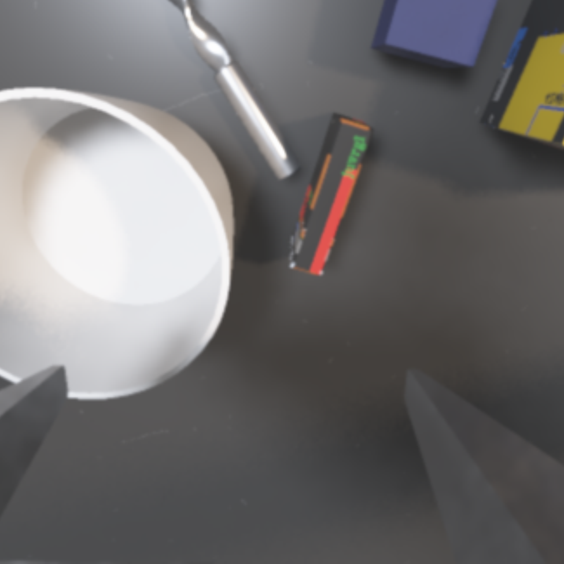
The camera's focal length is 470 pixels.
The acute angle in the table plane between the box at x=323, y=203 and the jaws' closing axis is 74 degrees.
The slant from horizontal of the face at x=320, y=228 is 0 degrees.
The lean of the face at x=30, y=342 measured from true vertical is 5 degrees.
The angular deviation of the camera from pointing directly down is 25 degrees.
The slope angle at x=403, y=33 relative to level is 0 degrees.
